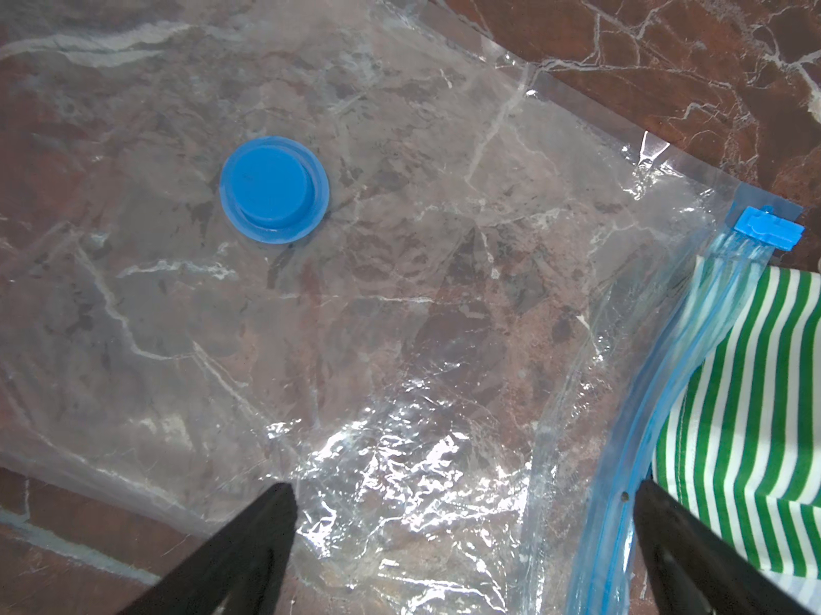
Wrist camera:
Q1. To keep clear of the blue slider clip @ (759, 223), should the operator jog the gripper to the left or right, as seen in the camera image?
A1. left

Q2. Is the green-striped garment @ (807, 455) more or less of a hazard to an arm working on the right side of the view than to one on the left?
A2. more

Q3. A robot computes the horizontal offset from the blue slider clip @ (759, 223) to the round blue valve cap @ (274, 188) in image pixels, with x increasing rightward. Is that offset positive or negative?
A3. negative

